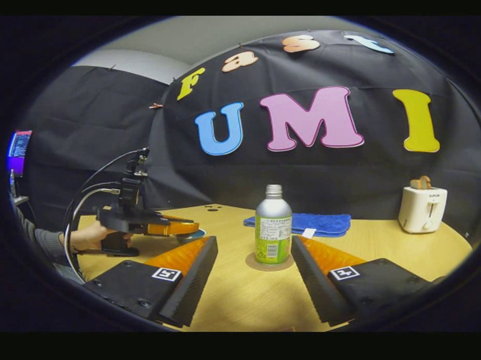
Which lies at the greater depth: the teal cup near [193, 236] or the bottle near [273, 231]? teal cup
Planning a pinch grasp on the bottle near [273, 231]: how wide is it, in cm? Number only. 6.1
